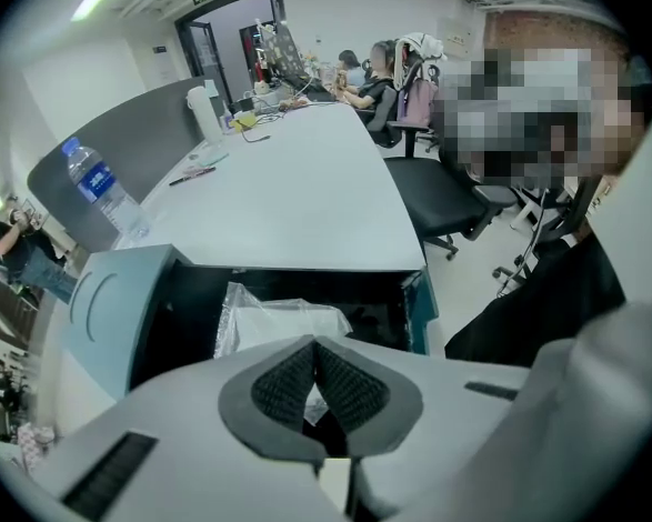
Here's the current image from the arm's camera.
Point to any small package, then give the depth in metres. (278, 321), 0.137 m
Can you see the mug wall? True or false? False
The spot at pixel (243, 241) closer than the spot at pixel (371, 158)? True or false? True
